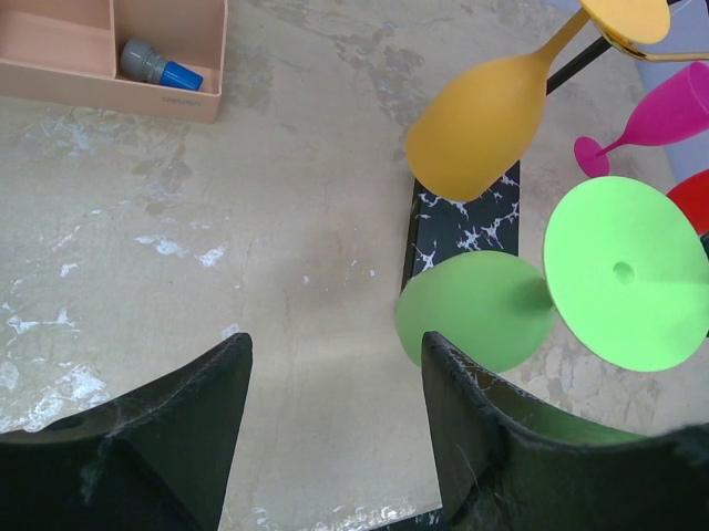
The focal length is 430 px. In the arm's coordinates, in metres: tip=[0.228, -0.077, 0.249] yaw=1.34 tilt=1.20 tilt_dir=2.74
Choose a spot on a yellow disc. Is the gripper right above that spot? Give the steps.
Yellow disc: at (638, 21)
Where the gripper would land: (230, 384)
Gap right in the image ≈ 0.148 m
Gap up in the image ≈ 0.170 m
Image right, in the arm's axes = (cos(yaw), sin(yaw)) = (cos(1.34), sin(1.34)) = (0.229, 0.973)
Image up, in the arm's axes = (-sin(yaw), cos(yaw)) = (-0.973, 0.229)
Move = gap right × image right + gap up × image up = 0.148 × (0.229, 0.973) + 0.170 × (-0.973, 0.229) = (-0.132, 0.183) m
New position = tip + move = (0.228, -0.077) + (-0.132, 0.183) = (0.096, 0.106) m
Length of the move = √((-0.132)² + 0.183²) = 0.226 m
Lined up (within 0.02 m)? 0.226 ≥ 0.02, so no
